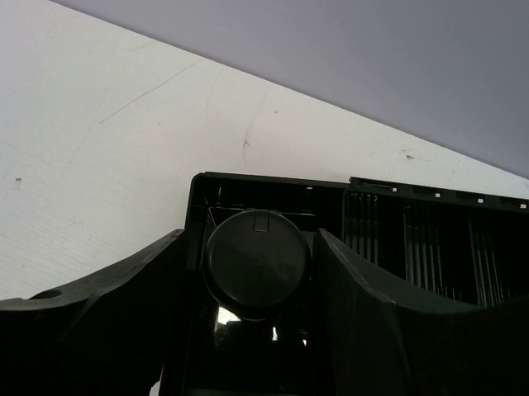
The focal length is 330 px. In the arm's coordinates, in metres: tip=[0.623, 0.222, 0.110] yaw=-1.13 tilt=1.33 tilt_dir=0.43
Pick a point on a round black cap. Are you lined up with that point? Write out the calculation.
Round black cap: pixel (255, 263)
Where the gripper would land if lowered vertically: (251, 238)
Gap right in the picture ≈ 0.001 m
Gap up in the picture ≈ -0.018 m
Picture right, in the arm's axes = (cos(yaw), sin(yaw)) = (cos(-1.13), sin(-1.13)) = (0.427, -0.904)
Picture up, in the arm's axes = (-sin(yaw), cos(yaw)) = (0.904, 0.427)
Move = gap right × picture right + gap up × picture up = 0.001 × (0.427, -0.904) + (-0.018) × (0.904, 0.427) = (-0.016, -0.009) m
Target = tip + move = (0.623, 0.222) + (-0.016, -0.009) = (0.607, 0.213) m
Distance to move = √((-0.016)² + (-0.009)²) = 0.018 m
Lined up (within 0.02 m)? 0.018 < 0.02, so yes
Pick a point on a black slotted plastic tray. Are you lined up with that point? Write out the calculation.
Black slotted plastic tray: pixel (430, 247)
Where the gripper would land if lowered vertically: (251, 238)
Gap right in the picture ≈ 0.120 m
Gap up in the picture ≈ 0.018 m (measured parallel to the ground, though from here the point appears below the landing spot)
Picture right, in the arm's axes = (cos(yaw), sin(yaw)) = (cos(-1.13), sin(-1.13)) = (0.427, -0.904)
Picture up, in the arm's axes = (-sin(yaw), cos(yaw)) = (0.904, 0.427)
Move = gap right × picture right + gap up × picture up = 0.120 × (0.427, -0.904) + 0.018 × (0.904, 0.427) = (0.068, -0.101) m
Target = tip + move = (0.623, 0.222) + (0.068, -0.101) = (0.691, 0.121) m
Distance to move = √(0.068² + (-0.101)²) = 0.122 m
Lined up (within 0.02 m)? 0.122 ≥ 0.02, so no
